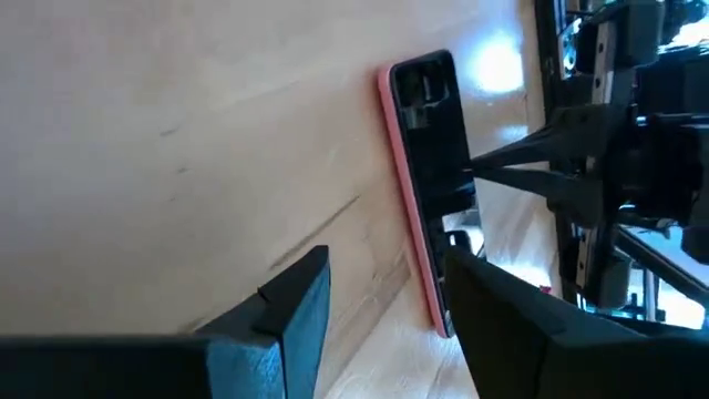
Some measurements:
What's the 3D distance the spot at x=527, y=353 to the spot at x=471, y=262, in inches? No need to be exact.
1 inch

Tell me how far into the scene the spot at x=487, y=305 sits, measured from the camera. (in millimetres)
78 millimetres

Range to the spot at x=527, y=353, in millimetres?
64 millimetres

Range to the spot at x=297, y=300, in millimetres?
71 millimetres

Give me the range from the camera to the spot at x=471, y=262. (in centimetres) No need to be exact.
9 centimetres

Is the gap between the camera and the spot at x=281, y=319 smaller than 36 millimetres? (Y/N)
N

